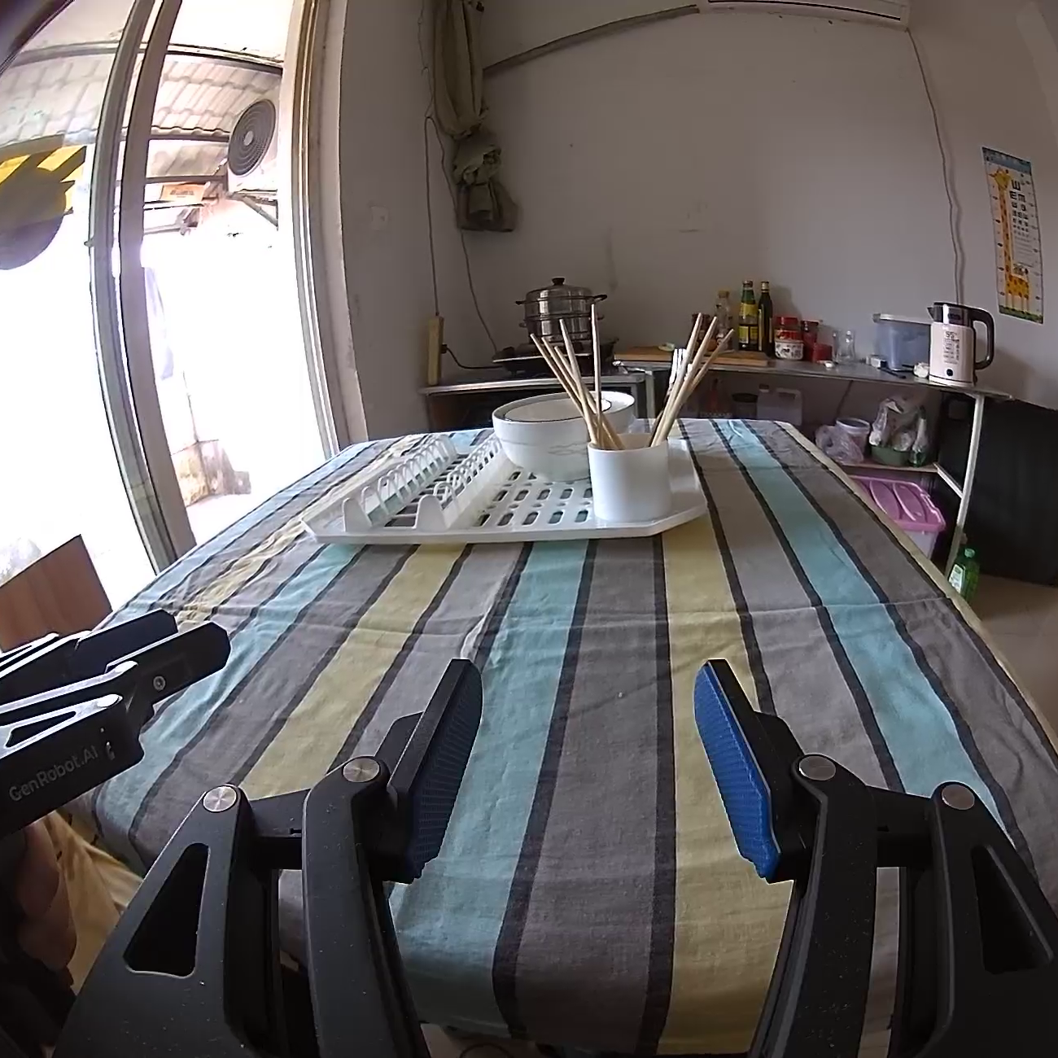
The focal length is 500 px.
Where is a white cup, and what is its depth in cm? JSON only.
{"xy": [630, 479], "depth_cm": 38.9}
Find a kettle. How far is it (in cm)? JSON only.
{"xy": [955, 365], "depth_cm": 102.9}
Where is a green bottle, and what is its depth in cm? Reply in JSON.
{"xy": [964, 574], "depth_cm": 120.3}
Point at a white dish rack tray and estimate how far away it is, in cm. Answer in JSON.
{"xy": [400, 504], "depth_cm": 49.1}
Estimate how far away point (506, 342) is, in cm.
185.9
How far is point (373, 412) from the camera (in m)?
1.348
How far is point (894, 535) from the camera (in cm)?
37.4
